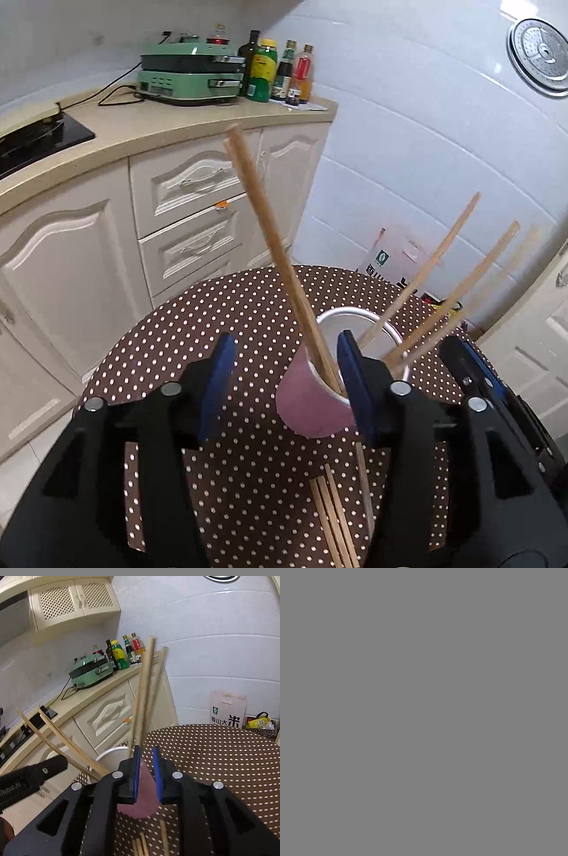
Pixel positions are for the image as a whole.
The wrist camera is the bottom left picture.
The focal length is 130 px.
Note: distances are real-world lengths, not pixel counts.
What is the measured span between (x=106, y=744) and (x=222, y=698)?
743mm

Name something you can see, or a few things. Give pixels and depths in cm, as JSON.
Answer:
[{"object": "rice bag", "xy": [228, 709], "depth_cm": 69.1}, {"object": "cup", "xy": [143, 811], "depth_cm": 16.2}]

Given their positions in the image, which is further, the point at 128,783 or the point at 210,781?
the point at 210,781

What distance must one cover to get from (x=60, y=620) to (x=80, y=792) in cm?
99.2

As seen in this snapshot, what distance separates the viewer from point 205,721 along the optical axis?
1.051m

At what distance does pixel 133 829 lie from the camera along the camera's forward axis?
158 millimetres

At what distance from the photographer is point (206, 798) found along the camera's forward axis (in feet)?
0.192

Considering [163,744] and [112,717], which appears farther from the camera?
[112,717]

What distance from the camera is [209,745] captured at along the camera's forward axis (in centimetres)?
25.5

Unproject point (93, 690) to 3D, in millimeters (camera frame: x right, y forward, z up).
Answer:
(-259, 700, 143)

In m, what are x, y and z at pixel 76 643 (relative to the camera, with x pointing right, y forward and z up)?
(-0.578, 0.976, 0.655)

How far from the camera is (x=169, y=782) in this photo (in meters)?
0.073

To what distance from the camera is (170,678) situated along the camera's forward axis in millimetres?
1049

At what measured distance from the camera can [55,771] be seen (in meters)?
0.104

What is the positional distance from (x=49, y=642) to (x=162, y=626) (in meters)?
0.925

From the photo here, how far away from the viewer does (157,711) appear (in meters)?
1.032

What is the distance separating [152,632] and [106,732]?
806mm

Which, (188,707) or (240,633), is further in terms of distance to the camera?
(188,707)
